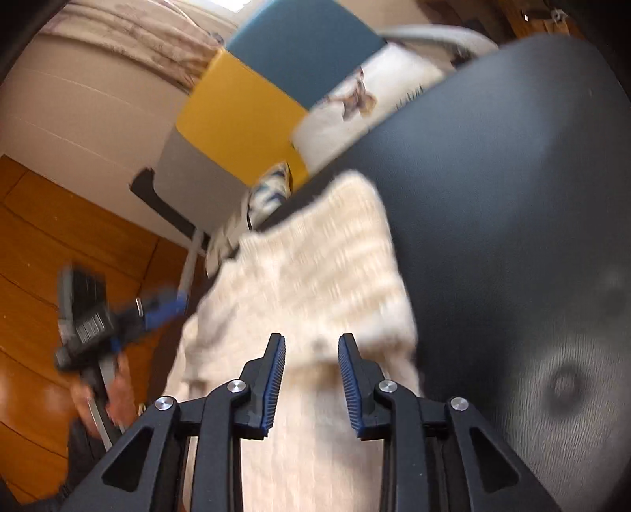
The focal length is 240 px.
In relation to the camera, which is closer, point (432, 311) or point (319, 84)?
point (432, 311)

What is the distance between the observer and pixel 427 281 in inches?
5.38

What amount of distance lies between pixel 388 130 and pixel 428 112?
0.05 m

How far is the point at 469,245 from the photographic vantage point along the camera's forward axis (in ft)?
0.41

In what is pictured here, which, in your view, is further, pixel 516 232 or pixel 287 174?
pixel 287 174

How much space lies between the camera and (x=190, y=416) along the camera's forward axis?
6.5cm

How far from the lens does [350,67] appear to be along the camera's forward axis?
550 millimetres

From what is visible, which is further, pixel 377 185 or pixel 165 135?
pixel 165 135

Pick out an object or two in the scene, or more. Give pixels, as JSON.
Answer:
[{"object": "knit garment", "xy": [312, 276]}]

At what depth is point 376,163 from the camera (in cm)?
21.0

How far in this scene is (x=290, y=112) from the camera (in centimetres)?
69.6

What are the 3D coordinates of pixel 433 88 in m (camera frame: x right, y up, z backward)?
(0.138, 0.212, -0.189)

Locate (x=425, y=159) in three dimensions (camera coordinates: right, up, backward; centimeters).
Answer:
(9.4, 9.5, -16.9)

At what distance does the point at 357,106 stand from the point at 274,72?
1.182ft

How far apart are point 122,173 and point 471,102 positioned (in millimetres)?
1603

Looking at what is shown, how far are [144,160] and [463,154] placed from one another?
4.675ft

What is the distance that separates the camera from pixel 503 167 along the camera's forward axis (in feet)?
0.38

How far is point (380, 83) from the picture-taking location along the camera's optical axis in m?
0.43
